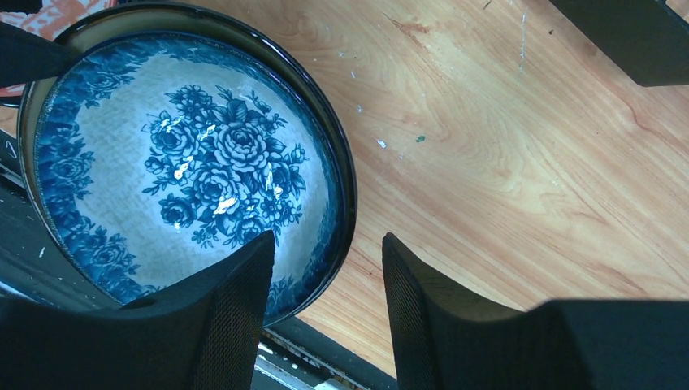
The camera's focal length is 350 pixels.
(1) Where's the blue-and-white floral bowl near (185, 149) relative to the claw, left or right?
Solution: left
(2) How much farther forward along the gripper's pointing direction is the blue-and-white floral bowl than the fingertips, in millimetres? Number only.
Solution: 37
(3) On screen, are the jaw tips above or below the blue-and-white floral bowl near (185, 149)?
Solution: below
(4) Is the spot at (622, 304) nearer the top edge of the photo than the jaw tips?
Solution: no
